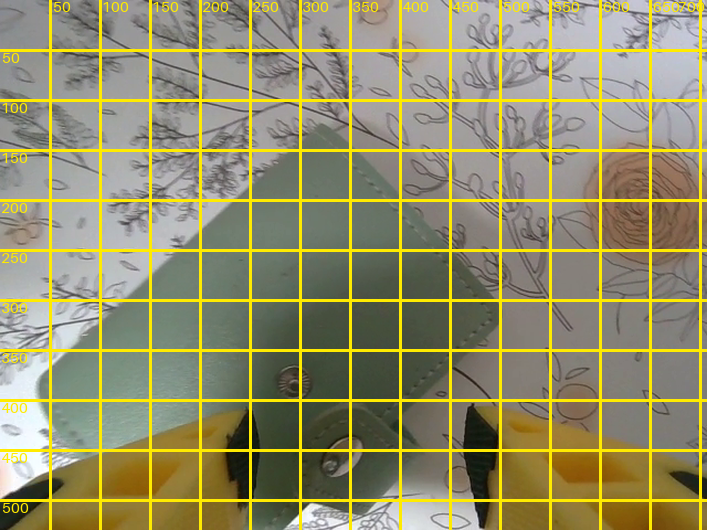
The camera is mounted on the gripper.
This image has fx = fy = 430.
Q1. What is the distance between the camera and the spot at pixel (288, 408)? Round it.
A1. approximately 0.11 m

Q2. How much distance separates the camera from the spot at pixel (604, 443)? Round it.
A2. approximately 0.07 m

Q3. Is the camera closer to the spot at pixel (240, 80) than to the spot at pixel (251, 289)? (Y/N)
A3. N

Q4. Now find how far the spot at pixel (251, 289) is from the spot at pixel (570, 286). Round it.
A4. approximately 0.10 m

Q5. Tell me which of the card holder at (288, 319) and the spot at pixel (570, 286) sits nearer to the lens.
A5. the card holder at (288, 319)

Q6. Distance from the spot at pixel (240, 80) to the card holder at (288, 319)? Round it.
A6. approximately 0.08 m

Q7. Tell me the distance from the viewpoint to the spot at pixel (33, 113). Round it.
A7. approximately 0.13 m

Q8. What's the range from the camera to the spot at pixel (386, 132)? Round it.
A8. approximately 0.13 m

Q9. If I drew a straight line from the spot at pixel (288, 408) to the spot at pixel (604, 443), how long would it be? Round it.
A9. approximately 0.07 m

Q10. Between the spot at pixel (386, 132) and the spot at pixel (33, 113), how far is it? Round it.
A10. approximately 0.11 m

